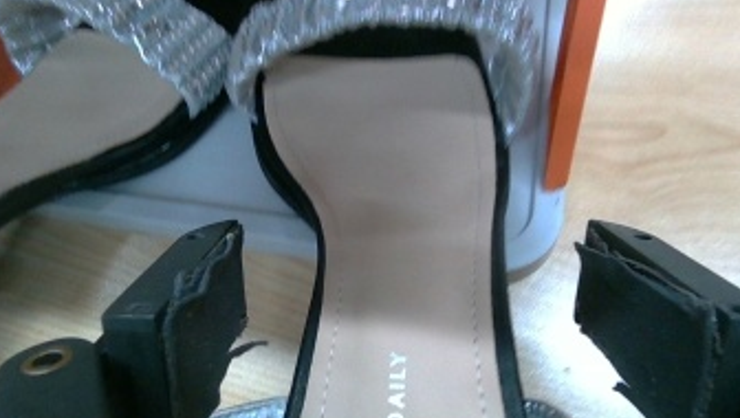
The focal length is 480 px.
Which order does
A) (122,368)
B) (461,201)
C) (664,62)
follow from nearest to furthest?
1. (122,368)
2. (461,201)
3. (664,62)

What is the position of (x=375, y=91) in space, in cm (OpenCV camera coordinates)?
(0.2, -4.0, 16.5)

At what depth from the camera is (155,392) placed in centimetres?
6.8

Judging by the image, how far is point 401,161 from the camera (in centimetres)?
14.9

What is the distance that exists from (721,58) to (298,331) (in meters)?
0.18

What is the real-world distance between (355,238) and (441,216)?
25 millimetres

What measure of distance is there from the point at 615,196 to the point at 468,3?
8.1 cm

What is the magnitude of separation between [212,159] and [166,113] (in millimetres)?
23

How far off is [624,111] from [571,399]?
0.341 ft

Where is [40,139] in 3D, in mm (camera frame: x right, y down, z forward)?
(-123, -26, 178)

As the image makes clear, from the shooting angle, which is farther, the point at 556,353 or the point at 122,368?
the point at 556,353

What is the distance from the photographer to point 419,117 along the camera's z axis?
0.16 meters

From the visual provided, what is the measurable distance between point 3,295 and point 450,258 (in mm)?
174

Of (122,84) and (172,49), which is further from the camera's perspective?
(122,84)

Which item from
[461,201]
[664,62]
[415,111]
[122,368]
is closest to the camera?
[122,368]

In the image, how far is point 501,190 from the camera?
0.14 meters

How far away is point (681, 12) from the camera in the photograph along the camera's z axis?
0.19 meters

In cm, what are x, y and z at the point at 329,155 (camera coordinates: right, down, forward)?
(-1.3, -1.7, 15.6)

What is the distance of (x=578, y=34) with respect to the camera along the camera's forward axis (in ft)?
0.43

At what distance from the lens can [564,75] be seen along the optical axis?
13.6 centimetres

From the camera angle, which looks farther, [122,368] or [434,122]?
[434,122]

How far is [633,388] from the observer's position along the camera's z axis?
8.2 cm

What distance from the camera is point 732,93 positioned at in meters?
0.17
